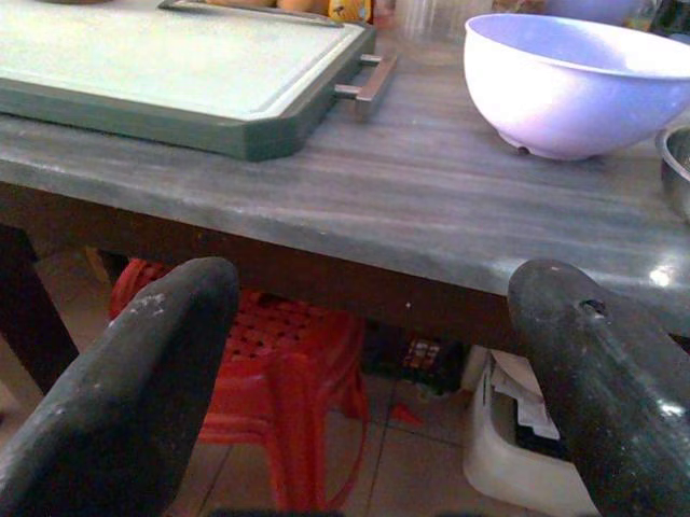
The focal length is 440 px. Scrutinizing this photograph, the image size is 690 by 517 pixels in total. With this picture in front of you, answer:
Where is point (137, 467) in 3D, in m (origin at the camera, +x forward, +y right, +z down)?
(0.060, -0.030, 0.029)

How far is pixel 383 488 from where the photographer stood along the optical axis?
0.796m

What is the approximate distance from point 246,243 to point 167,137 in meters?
0.078

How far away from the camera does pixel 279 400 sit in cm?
48.9

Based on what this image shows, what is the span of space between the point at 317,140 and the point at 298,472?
471 millimetres

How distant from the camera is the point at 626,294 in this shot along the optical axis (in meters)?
0.196

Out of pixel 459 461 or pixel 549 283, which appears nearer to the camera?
pixel 549 283

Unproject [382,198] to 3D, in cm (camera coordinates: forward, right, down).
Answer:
(23.1, 1.5, -3.1)

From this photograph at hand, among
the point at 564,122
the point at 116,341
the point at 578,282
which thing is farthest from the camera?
the point at 564,122

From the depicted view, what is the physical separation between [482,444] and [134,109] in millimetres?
738

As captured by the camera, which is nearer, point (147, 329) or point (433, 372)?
point (147, 329)

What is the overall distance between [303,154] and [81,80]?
0.148m

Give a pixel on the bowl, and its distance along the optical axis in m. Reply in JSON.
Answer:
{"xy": [571, 81], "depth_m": 0.228}

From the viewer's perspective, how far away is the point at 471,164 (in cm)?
26.8

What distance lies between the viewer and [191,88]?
0.893 feet

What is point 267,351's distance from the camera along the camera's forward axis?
1.503 ft

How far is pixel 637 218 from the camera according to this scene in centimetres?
23.3

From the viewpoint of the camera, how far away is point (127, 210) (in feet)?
0.767
